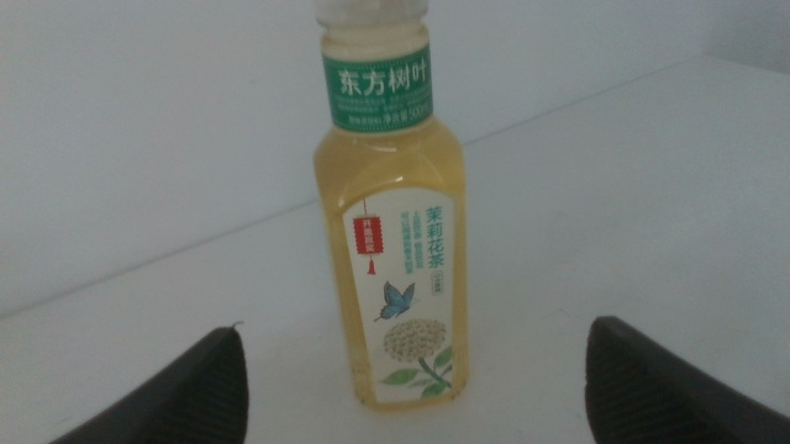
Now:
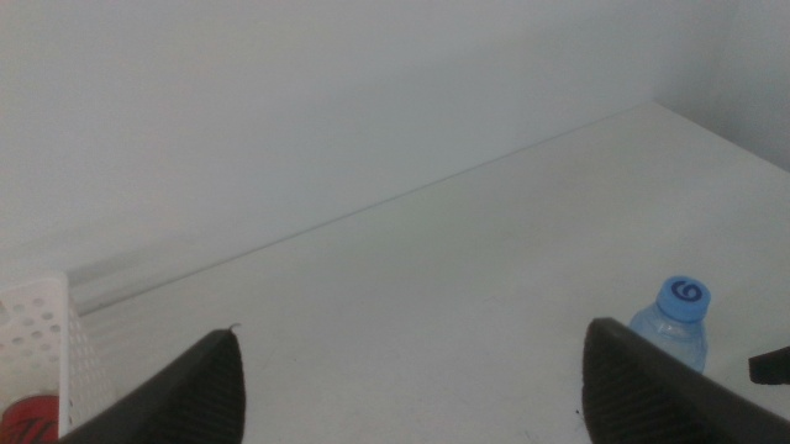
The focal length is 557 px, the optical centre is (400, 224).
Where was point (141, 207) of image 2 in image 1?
out of view
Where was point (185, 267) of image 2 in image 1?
[9, 288]
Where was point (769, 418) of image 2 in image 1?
on the gripper
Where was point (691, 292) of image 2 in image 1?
out of view
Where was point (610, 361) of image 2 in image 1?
on the gripper
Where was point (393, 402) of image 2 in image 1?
out of view
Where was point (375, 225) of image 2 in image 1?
hidden
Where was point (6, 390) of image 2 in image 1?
out of view
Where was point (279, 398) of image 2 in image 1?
out of view
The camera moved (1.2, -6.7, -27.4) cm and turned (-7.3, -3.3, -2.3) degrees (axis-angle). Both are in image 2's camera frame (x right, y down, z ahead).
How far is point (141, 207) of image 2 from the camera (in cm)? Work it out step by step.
Same point in image 1: out of view, so can't triangulate
Depth by eye: about 60.2 cm
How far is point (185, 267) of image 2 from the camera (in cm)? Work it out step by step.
Same point in image 1: (9, 288)
Lens distortion: small
Without the rotation = (9, 288) rotated by (7.3, 3.3, 2.3) degrees = (56, 201)
Disparity in x = 56 - 185 = -129 px
Pixels from centre = 56 - 400 = -344 px
Depth = (focal length * move right - pixels from centre * move ahead) / disparity = (557 * 1.2 - (-344) * (-27.4)) / (-129) = (668.4 - 9425.6) / (-129) = -8757.2 / (-129) = 67.9 cm
